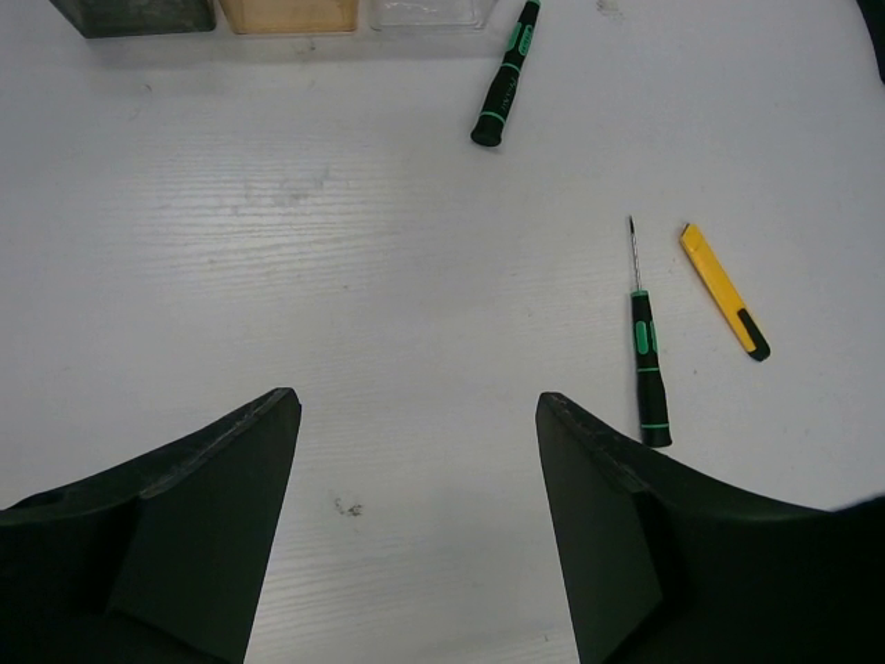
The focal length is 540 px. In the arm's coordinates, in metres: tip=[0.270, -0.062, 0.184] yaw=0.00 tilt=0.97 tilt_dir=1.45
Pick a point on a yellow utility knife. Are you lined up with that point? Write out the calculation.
Yellow utility knife: pixel (701, 256)
Spot straight below the gripper: (375, 391)
Gap right in the picture ≈ 0.204 m
Gap up in the picture ≈ 0.086 m
Picture right, in the arm's axes = (cos(yaw), sin(yaw)) = (cos(0.00), sin(0.00)) = (1.000, 0.000)
Picture up, in the arm's axes = (-sin(yaw), cos(yaw)) = (0.000, 1.000)
Move = gap right × picture right + gap up × picture up = 0.204 × (1.000, 0.000) + 0.086 × (0.000, 1.000) = (0.204, 0.086) m
New position = tip + move = (0.270, -0.062) + (0.204, 0.086) = (0.474, 0.024) m
Distance to move = √(0.204² + 0.086²) = 0.221 m
Lined up (within 0.02 m)? 0.221 ≥ 0.02, so no
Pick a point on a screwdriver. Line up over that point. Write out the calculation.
Screwdriver: pixel (650, 383)
Spot straight below the gripper: (375, 391)
Gap right in the picture ≈ 0.168 m
Gap up in the picture ≈ 0.005 m
Picture right, in the arm's axes = (cos(yaw), sin(yaw)) = (cos(0.00), sin(0.00)) = (1.000, 0.000)
Picture up, in the arm's axes = (-sin(yaw), cos(yaw)) = (0.000, 1.000)
Move = gap right × picture right + gap up × picture up = 0.168 × (1.000, 0.000) + 0.005 × (0.000, 1.000) = (0.168, 0.005) m
New position = tip + move = (0.270, -0.062) + (0.168, 0.005) = (0.438, -0.057) m
Distance to move = √(0.168² + 0.005²) = 0.168 m
Already lined up (within 0.02 m)? 0.168 ≥ 0.02, so no
